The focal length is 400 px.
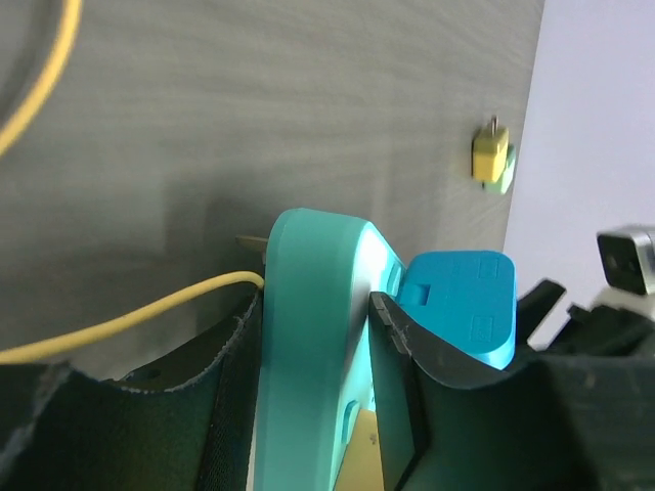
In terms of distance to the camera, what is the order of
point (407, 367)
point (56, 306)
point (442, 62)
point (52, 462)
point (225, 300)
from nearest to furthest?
point (52, 462)
point (407, 367)
point (56, 306)
point (225, 300)
point (442, 62)

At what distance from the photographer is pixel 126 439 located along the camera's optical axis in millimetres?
35

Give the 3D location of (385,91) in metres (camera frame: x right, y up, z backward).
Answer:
(0.033, 0.092, -0.235)

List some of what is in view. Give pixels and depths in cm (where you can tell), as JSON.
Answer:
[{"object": "yellow cable", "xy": [133, 318]}, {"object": "spare yellow plug", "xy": [489, 153], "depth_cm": 39.3}]

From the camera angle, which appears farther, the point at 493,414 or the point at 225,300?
the point at 225,300

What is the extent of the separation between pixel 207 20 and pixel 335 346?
0.367 ft

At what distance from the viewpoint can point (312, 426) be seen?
5.12 inches

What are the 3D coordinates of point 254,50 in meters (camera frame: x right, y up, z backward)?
(-0.027, 0.072, -0.147)

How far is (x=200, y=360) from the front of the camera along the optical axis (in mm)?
83

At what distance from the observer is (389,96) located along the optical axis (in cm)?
24.0

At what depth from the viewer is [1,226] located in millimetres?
94

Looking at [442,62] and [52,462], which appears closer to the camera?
[52,462]

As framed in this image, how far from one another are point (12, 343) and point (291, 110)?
0.412 ft

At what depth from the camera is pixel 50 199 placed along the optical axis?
0.101 metres

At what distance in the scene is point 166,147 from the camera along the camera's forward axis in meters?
0.125

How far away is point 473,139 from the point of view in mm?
400

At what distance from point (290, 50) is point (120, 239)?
101 mm

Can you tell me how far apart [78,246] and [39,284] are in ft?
0.044
